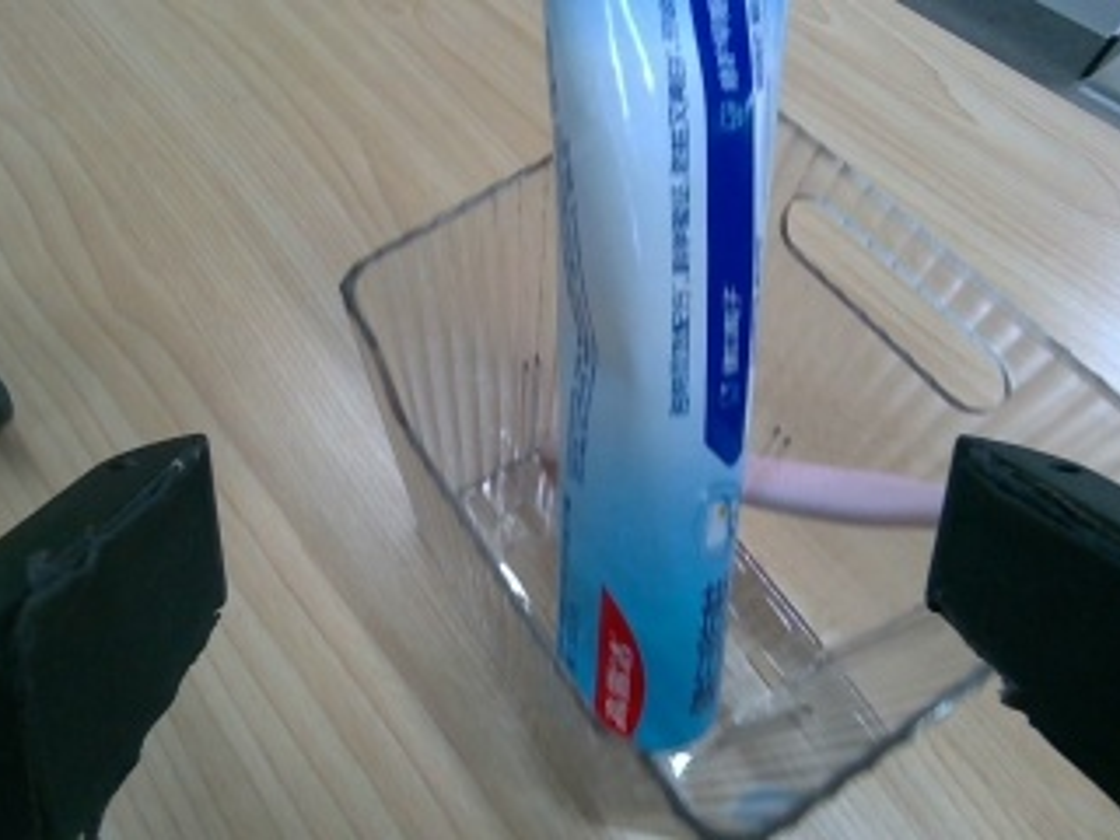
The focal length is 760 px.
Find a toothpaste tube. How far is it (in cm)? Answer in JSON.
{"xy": [663, 64], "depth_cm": 12.5}
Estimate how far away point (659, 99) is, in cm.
12.6
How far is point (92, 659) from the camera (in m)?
0.07
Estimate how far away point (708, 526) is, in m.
0.15
